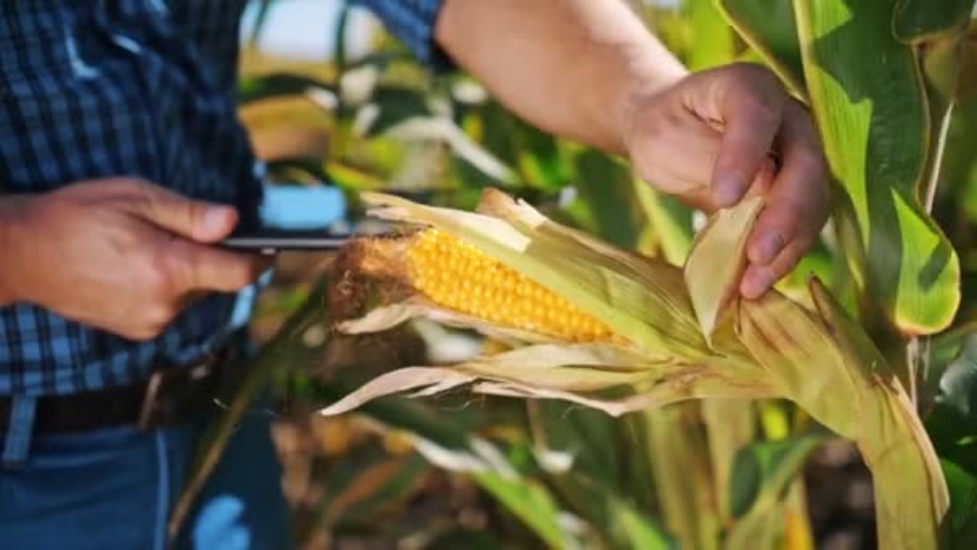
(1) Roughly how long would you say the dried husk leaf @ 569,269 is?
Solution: The length of the dried husk leaf @ 569,269 is about 0.20 m.
